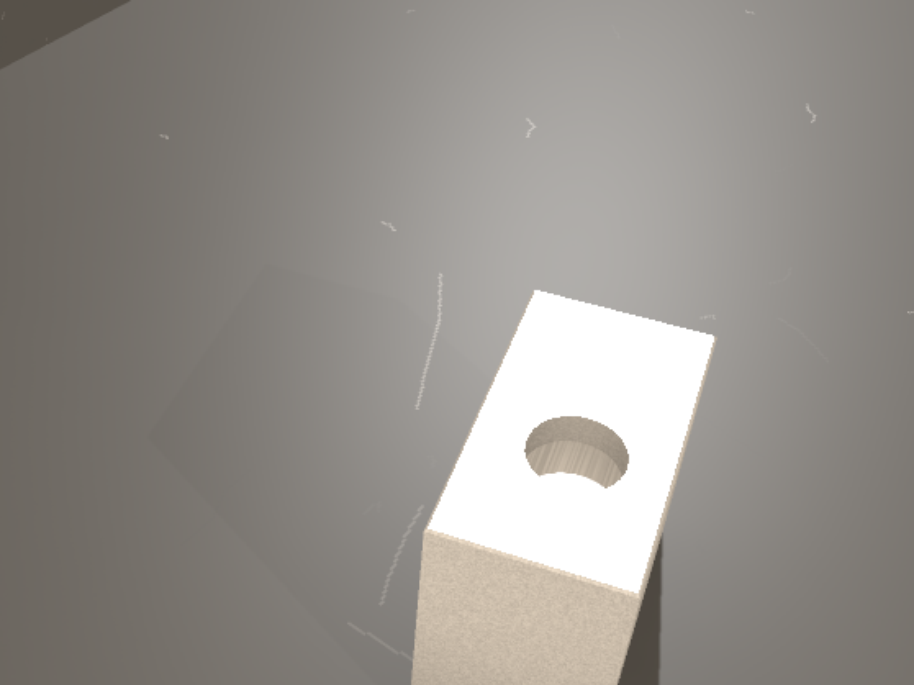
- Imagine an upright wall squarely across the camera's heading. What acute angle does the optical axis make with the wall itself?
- 47 deg
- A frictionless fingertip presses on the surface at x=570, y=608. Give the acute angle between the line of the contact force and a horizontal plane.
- 0 deg
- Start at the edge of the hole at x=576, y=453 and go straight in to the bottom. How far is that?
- 6 mm
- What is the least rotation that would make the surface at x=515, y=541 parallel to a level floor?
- 0 deg
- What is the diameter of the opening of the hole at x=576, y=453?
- 17 mm
